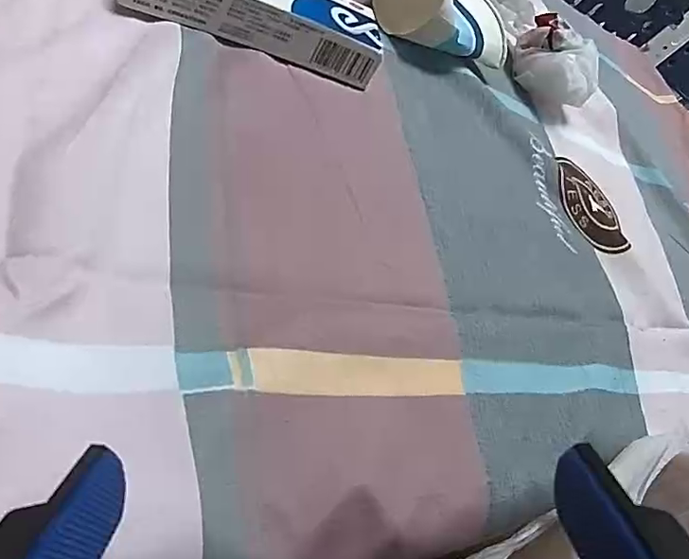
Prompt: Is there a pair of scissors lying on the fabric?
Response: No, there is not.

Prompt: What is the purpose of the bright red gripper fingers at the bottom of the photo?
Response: The gripper fingers are blue and black rather than bright red, and they appear intended for grasping objects.

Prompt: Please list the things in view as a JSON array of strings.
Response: ["patterned fabric", "box with a barcode", "cup", "crumpled translucent plastic bag", "blue and black gripper fingers"]

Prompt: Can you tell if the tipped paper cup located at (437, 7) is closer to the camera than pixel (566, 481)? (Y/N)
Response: N

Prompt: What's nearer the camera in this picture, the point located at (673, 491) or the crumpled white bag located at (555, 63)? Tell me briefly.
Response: I'd say the point located at (673, 491).

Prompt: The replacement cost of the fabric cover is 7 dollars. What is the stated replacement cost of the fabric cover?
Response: 7 dollars.

